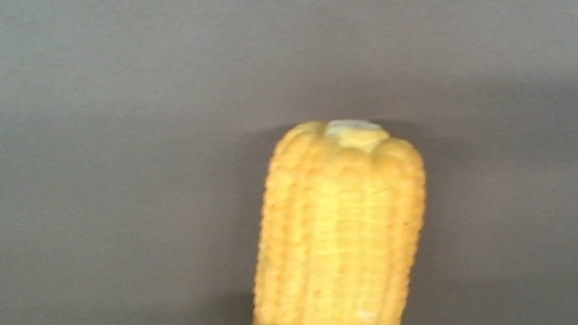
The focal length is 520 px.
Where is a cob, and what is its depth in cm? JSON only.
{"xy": [337, 264], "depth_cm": 15.0}
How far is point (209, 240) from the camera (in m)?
0.20
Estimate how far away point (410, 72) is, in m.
0.18
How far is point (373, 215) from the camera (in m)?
0.15
